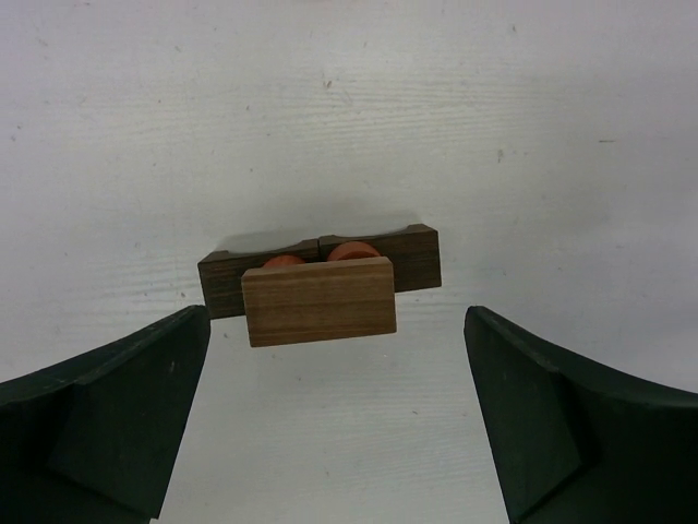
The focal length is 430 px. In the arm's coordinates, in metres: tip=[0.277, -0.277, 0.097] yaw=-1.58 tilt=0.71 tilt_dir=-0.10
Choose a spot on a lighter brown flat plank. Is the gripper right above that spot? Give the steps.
Lighter brown flat plank: at (319, 302)
Spot straight below the gripper: (330, 315)
Error right in the picture ≈ -0.004 m
Error up in the picture ≈ 0.005 m
Picture right, in the arm's axes = (cos(yaw), sin(yaw)) = (cos(-1.58), sin(-1.58)) = (-0.009, -1.000)
Picture up, in the arm's axes = (-sin(yaw), cos(yaw)) = (1.000, -0.009)
Move = error right × picture right + error up × picture up = -0.004 × (-0.009, -1.000) + 0.005 × (1.000, -0.009) = (0.005, 0.004) m
Target = tip + move = (0.277, -0.277) + (0.005, 0.004) = (0.282, -0.273) m
Length of the move = √(0.005² + 0.004²) = 0.006 m
Lined up (within 0.02 m)? 0.006 < 0.02, so yes
